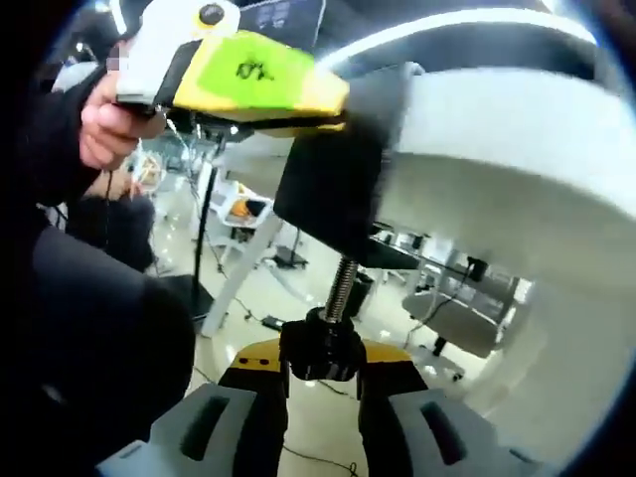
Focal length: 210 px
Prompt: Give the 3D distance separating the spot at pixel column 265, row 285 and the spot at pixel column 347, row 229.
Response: 155.5 centimeters

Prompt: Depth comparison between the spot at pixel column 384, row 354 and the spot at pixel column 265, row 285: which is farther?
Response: the spot at pixel column 265, row 285

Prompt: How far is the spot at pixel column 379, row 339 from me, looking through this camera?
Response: 121.3 centimeters

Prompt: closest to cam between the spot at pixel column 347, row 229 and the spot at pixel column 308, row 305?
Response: the spot at pixel column 347, row 229

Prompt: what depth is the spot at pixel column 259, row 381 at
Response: 6.5 centimeters

